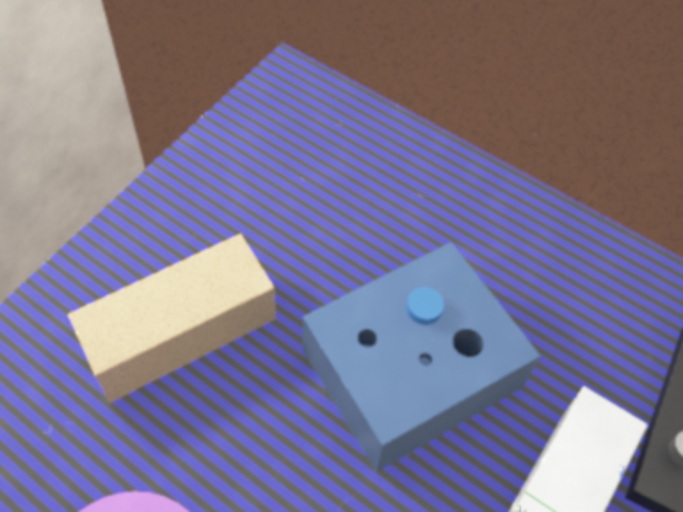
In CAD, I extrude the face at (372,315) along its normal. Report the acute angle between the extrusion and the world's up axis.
about 0 deg
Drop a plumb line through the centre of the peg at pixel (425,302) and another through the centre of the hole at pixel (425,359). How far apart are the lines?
about 3.3 cm
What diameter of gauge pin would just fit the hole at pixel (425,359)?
about 0.8 cm
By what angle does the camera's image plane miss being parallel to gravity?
about 59 deg
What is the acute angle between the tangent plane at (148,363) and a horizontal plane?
about 90 deg
